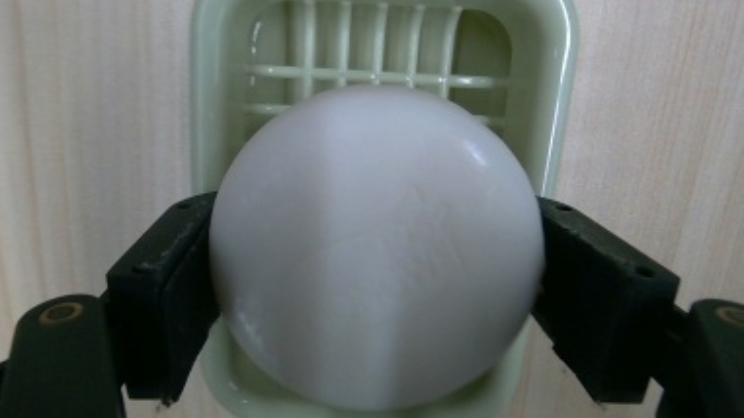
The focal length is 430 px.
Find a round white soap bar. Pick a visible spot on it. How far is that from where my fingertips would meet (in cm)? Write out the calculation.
Where the fingertips would meet: at (366, 221), depth: about 11.4 cm
Round white soap bar: at (377, 229), depth: about 6.9 cm
Ahead = object depth - fingertip depth = 6.9 - 11.4 = -4.5 cm
Right of the fingertips: about -0.2 cm
Down from the fingertips: about -0.2 cm
Total distance = sqrt(ahead^2 + right^2 + down^2) = sqrt((-4.5)^2 + (-0.2)^2 + (-0.2)^2) = 4.5 cm
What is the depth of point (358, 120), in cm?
6.8
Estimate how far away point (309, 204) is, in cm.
6.9
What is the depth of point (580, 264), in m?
0.074
